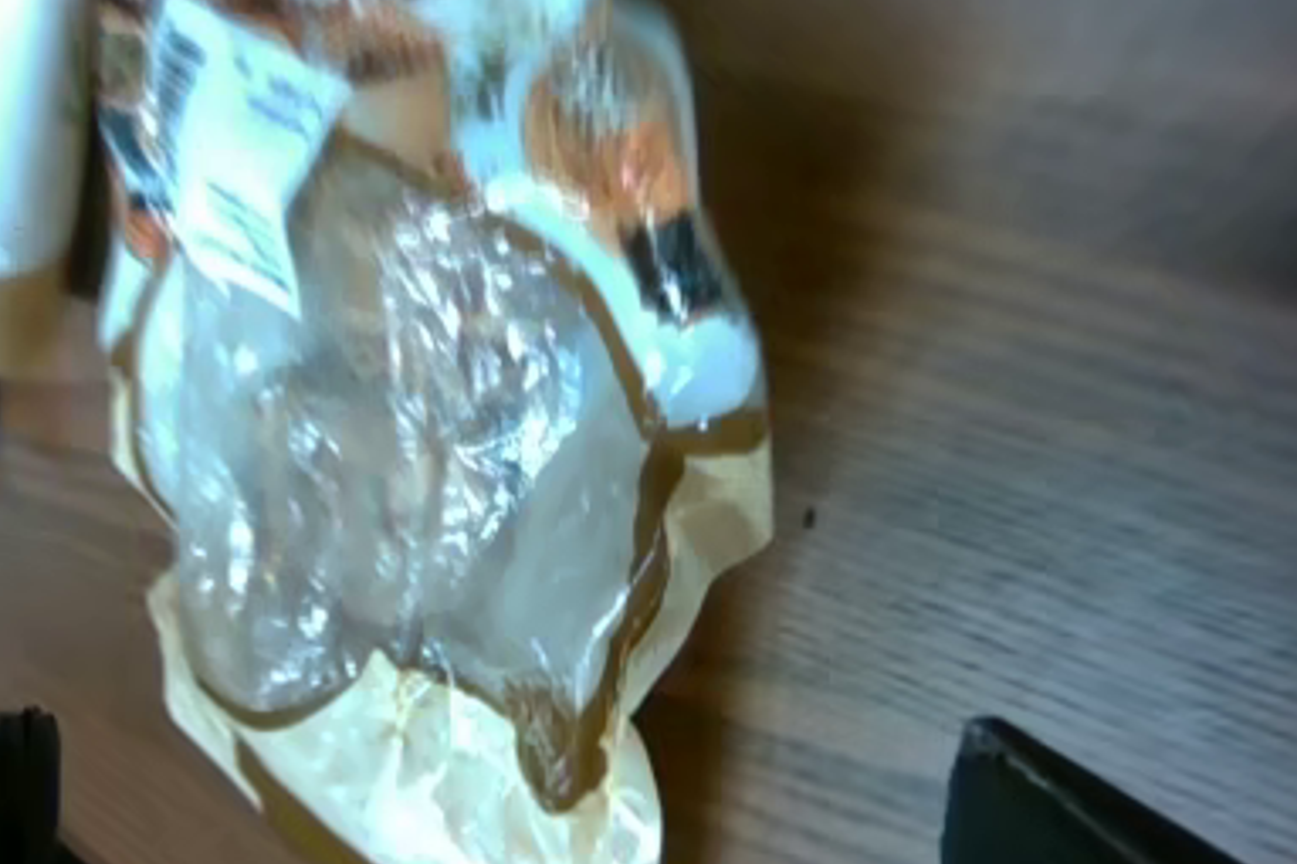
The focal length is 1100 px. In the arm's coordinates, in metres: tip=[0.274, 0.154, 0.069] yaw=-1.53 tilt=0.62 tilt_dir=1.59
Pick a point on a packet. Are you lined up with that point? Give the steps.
Packet: pixel (424, 330)
Going straight down, the gripper lands at: (742, 524)
Offset right in the image ≈ -0.046 m
Offset up in the image ≈ 0.016 m
Image right, in the arm's axes = (cos(yaw), sin(yaw)) = (cos(-1.53), sin(-1.53)) = (0.041, -0.999)
Image up, in the arm's axes = (-sin(yaw), cos(yaw)) = (0.999, 0.041)
Move = offset right * image right + offset up * image up = -0.046 * (0.041, -0.999) + 0.016 * (0.999, 0.041) = (0.014, 0.047) m
Target = tip + move = (0.274, 0.154) + (0.014, 0.047) = (0.288, 0.201) m
Length of the move = sqrt(0.014^2 + 0.047^2) = 0.049 m
Lined up (within 0.02 m)? 0.049 >= 0.02, so no
